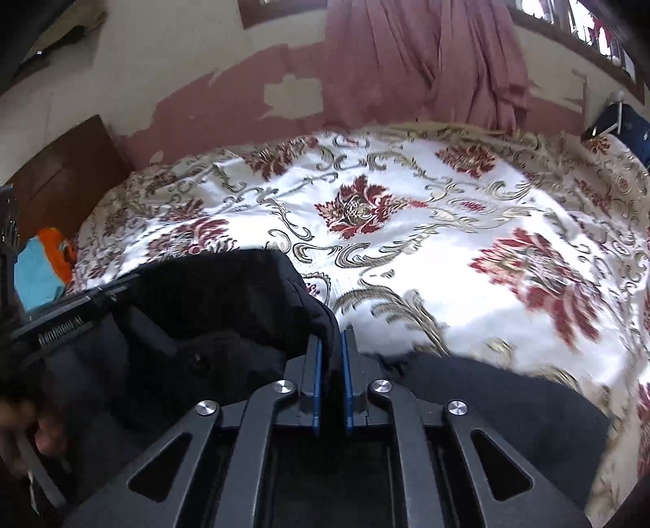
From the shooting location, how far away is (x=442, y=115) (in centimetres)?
58.7

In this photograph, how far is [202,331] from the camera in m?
0.168

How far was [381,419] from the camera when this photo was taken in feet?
0.215

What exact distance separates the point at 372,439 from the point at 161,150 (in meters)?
1.289

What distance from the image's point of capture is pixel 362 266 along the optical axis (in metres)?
0.257

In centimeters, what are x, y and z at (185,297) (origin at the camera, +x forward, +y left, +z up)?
(16.1, 10.3, -1.7)

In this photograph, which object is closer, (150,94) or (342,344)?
(342,344)

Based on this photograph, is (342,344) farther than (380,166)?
No

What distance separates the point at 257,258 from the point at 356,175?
358 mm

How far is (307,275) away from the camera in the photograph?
0.304 m

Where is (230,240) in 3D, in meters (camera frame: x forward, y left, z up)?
(0.305, 0.123, 0.043)

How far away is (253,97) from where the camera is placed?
697mm

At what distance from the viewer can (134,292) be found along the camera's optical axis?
14.5 cm

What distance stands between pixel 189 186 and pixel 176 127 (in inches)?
19.99

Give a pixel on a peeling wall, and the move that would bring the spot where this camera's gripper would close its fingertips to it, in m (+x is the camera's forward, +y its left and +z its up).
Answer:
(195, 81), offset (0.511, 0.499, 0.769)

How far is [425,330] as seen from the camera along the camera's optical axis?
0.581 feet

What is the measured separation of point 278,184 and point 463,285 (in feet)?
1.431

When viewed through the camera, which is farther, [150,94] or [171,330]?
[150,94]
